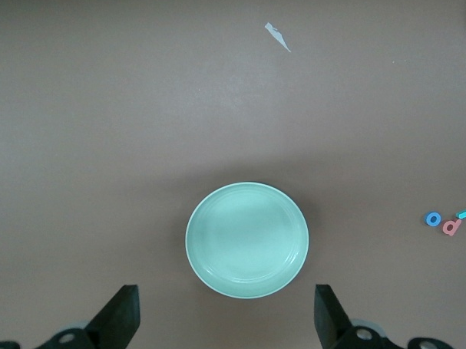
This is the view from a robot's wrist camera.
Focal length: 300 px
hand lined up w/ the green plate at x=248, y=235 to within 40 millimeters? Answer yes or no. no
Still short of the green plate after the jaws advance 180 millimeters straight ahead? Answer yes or no. yes
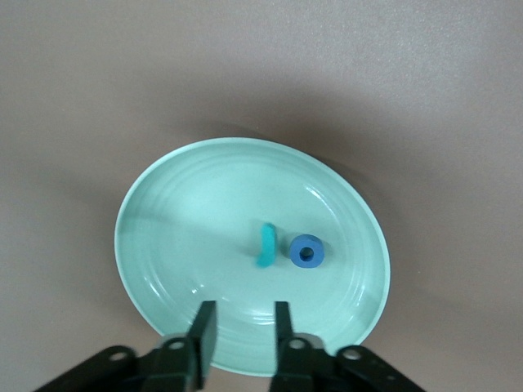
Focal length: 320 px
Still short of the green plate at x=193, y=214 after the jaws advance 40 millimeters straight ahead? Answer yes or no. yes
